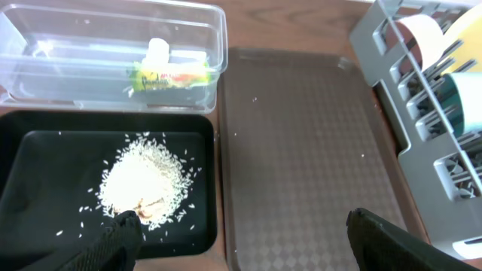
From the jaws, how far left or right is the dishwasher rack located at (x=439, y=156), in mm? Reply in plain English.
For the fingers to line up with the dishwasher rack located at (x=439, y=156), the hand should shift 300 mm to the right.
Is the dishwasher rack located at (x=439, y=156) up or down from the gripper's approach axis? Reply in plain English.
In the gripper frame, pointing straight at the dishwasher rack located at (x=439, y=156) requires the gripper to move down.
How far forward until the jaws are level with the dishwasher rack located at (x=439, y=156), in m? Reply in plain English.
The approach-axis offset between the TCP and the dishwasher rack located at (x=439, y=156) is 0.247 m.
